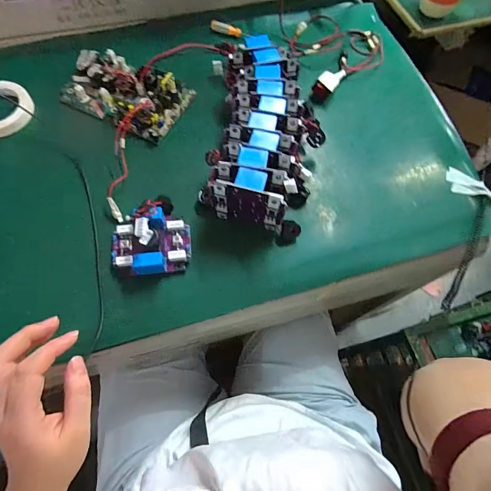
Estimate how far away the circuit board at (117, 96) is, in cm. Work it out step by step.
Edges: (76, 58), (187, 107)
Physical size ≈ 19.6 cm
Size in pixels = √((187 − 76)² + (107 − 58)²) = 121 px
Focal length ≈ 330 px
Distance from the camera = focal length × physical size ÷ size in pixels = 330 × 19.6 ÷ 121 = 53.5 cm
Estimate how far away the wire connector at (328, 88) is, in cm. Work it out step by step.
Edges: (342, 69), (316, 103)
Physical size ≈ 7.3 cm
Size in pixels = √((342 − 316)² + (103 − 69)²) = 43 px
Distance from the camera = focal length × physical size ÷ size in pixels = 330 × 7.3 ÷ 43 = 56.0 cm
